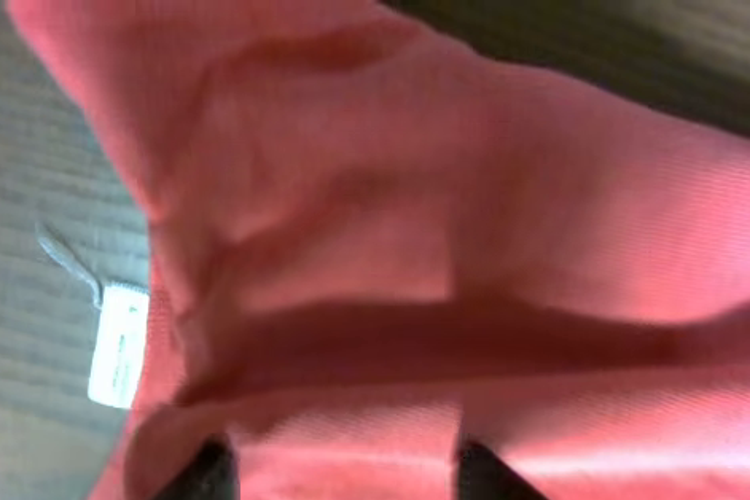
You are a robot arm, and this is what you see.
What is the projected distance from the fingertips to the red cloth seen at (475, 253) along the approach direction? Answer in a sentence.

The red cloth seen at (475, 253) lies ahead of the gripper tips, along the gripper axis, by 2.4 cm.

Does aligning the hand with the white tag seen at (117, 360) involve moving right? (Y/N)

N.

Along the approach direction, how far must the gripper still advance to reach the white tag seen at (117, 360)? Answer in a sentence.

Measured along the approach axis, the fingertips are short of the white tag seen at (117, 360) by 3.1 cm.

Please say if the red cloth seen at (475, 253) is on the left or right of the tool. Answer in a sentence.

To center on the red cloth seen at (475, 253), the arm must translate right.

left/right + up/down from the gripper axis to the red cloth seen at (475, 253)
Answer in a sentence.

To line the gripper up with the red cloth seen at (475, 253) in its own frame, it should move 2.7 cm to the right and 3.3 cm up.

